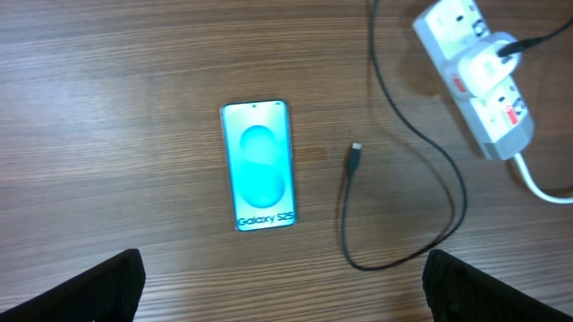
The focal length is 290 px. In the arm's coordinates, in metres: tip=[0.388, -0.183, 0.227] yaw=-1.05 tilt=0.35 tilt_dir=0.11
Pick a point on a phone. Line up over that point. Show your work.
Phone: at (255, 120)
Spot straight below the gripper: (255, 163)
Error right in the picture: about 0.000 m
Error up in the picture: about 0.048 m
Picture right, in the arm's axes = (cos(yaw), sin(yaw)) = (cos(-1.05), sin(-1.05)) = (0.498, -0.867)
Picture up, in the arm's axes = (-sin(yaw), cos(yaw)) = (0.867, 0.498)
Move = error right * picture right + error up * picture up = 0.000 * (0.498, -0.867) + 0.048 * (0.867, 0.498) = (0.042, 0.024) m
Target = tip + move = (0.388, -0.183) + (0.042, 0.024) = (0.430, -0.159) m
Length of the move = sqrt(0.042^2 + 0.024^2) = 0.048 m
Lined up before the move (within 0.02 m)? 0.048 >= 0.02, so no
